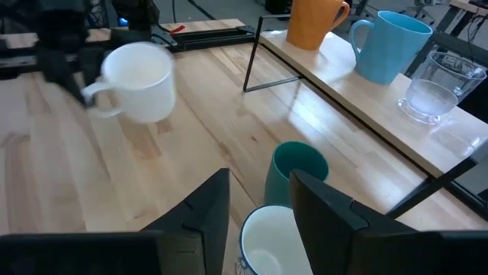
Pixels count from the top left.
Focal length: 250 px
If a scanner read the photo column by column starting from the left, which would it reach first: the blue mug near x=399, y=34 or the green cup?
the green cup
Once the image is turned upside down by a half-turn rotation, is the green cup on the left or right of the blue mug?
right
Swiping the handle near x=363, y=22 away from the gripper: left or right, from the camera's view?
right
Would turning the camera right swing it toward or away from the handle?
toward
